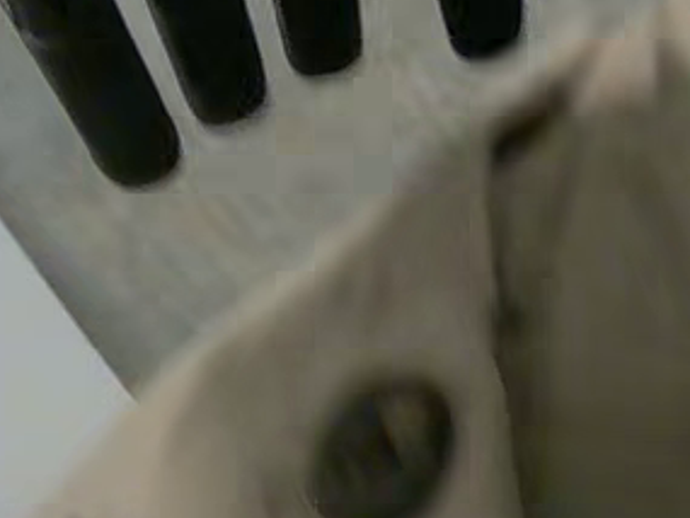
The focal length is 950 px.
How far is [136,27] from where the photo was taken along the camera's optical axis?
56.6 centimetres

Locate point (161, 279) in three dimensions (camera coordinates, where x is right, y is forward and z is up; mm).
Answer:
(-110, 599, -13)

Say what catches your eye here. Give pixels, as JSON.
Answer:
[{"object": "round button", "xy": [378, 449]}]

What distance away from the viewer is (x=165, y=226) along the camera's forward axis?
0.59m

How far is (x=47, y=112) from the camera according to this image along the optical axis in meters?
0.58

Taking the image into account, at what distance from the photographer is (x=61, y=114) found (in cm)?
58.5

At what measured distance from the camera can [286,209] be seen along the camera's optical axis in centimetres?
58.4

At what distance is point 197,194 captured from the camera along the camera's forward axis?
1.926 feet

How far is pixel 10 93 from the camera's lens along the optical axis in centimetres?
58.5

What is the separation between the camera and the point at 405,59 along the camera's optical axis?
559 millimetres
